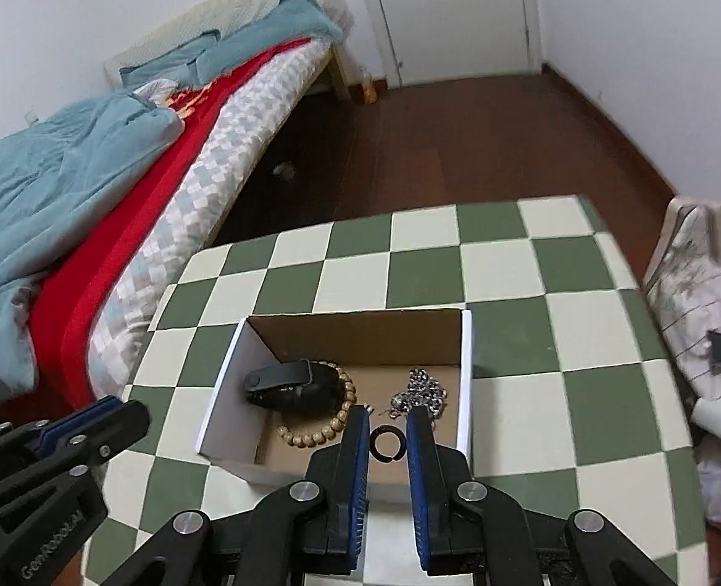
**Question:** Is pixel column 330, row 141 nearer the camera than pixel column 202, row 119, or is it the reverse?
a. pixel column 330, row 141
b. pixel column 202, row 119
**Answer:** b.

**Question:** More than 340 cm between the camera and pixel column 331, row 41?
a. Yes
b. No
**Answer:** b.

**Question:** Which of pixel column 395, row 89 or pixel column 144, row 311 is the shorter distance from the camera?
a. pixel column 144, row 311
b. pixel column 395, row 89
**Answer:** a.

